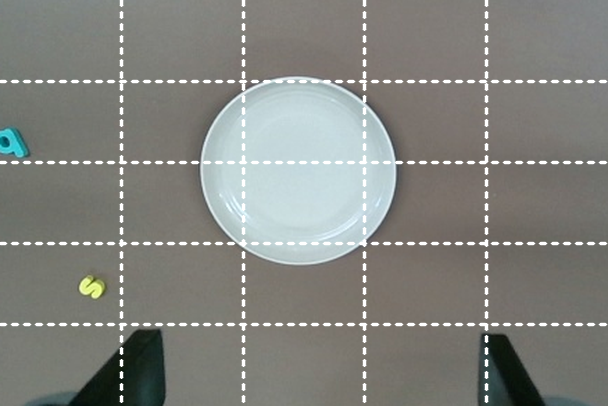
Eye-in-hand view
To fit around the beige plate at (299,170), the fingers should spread 20.0 centimetres.
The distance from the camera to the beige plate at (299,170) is 56.9 centimetres.
